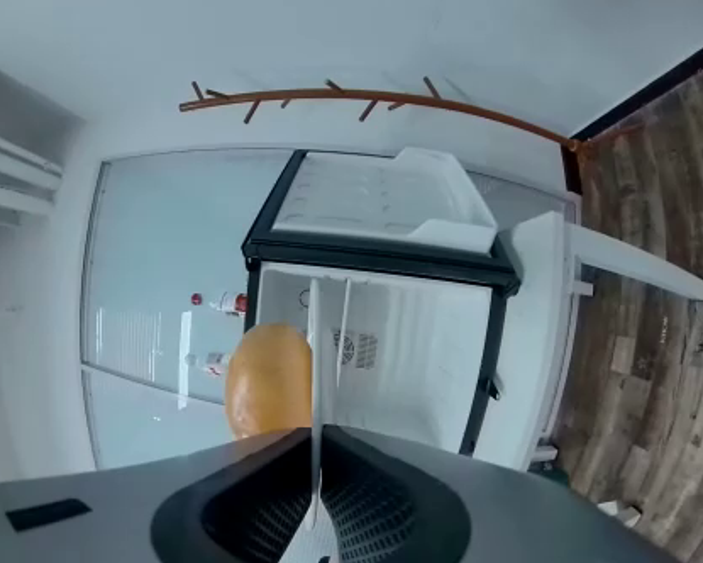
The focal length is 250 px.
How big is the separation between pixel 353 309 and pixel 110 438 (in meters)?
1.48

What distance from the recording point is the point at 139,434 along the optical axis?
877 millimetres

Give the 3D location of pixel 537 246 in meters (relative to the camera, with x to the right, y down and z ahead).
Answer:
(0.321, -0.063, 0.398)

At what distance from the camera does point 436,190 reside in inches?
21.45

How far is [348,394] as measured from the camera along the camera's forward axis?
0.63 m

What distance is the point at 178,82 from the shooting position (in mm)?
812

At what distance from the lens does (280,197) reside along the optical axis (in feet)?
1.58

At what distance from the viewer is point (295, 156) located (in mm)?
620

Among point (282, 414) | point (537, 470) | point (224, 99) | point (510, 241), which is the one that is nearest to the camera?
point (282, 414)

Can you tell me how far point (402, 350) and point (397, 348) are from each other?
14mm

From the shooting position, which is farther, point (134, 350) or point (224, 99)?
point (134, 350)

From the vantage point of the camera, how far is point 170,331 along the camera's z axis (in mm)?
910

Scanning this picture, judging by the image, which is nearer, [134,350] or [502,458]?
[502,458]

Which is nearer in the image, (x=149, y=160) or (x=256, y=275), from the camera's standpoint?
(x=256, y=275)

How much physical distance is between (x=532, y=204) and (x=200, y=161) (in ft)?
4.70

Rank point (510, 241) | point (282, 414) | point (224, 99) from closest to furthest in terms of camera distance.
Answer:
point (282, 414), point (510, 241), point (224, 99)

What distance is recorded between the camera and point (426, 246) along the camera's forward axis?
1.332 ft

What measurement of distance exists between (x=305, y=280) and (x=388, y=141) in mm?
694

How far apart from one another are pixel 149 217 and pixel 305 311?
89.2 centimetres

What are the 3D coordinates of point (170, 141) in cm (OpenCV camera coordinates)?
(-79.5, -65.1, 91.7)

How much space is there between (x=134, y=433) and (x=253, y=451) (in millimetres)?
1472

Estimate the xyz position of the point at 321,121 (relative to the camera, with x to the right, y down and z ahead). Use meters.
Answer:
(-0.111, -0.650, 0.949)

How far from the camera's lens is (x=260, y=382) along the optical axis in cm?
12.1
